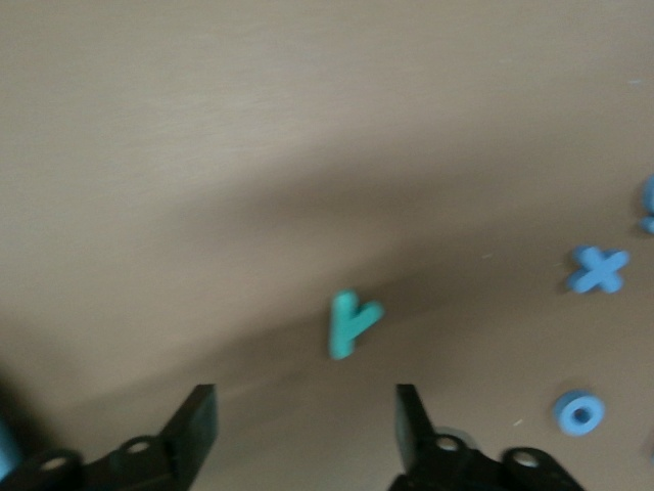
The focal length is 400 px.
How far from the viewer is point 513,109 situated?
0.19m

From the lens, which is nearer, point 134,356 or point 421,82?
point 421,82

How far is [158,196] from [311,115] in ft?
0.27

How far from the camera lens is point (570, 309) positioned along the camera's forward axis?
0.704ft

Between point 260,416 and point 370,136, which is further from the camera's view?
point 260,416

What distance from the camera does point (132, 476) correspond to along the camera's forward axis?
0.311ft

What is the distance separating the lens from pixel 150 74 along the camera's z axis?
0.577ft

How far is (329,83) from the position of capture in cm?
18.2

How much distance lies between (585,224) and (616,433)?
0.431 ft

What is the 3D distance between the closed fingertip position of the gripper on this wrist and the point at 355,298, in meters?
0.06

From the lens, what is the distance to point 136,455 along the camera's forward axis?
106mm

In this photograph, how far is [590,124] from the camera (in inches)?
7.60

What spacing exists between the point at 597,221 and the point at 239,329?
194mm

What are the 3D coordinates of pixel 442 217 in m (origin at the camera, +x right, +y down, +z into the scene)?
(0.057, -0.016, 0.199)

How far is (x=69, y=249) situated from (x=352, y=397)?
0.16 metres

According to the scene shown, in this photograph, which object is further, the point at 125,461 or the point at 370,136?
the point at 370,136

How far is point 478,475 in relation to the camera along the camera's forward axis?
0.10m

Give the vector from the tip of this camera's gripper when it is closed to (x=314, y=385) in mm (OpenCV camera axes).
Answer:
(2, 11, 51)

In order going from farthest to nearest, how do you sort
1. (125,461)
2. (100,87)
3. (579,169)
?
(579,169), (100,87), (125,461)

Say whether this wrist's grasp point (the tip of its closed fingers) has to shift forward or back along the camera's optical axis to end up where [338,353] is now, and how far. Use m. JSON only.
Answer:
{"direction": "forward", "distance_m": 0.044}

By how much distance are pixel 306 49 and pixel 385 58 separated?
0.04 metres

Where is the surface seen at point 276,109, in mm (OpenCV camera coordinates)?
(-25, -65, 183)

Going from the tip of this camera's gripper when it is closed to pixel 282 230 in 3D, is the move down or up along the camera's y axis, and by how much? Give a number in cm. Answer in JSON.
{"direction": "up", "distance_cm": 7.2}

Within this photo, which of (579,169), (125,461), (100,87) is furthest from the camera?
(579,169)

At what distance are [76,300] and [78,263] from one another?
1.9 cm

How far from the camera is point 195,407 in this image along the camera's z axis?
0.14 m

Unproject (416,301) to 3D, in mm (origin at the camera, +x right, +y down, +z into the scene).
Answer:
(45, 27, 208)
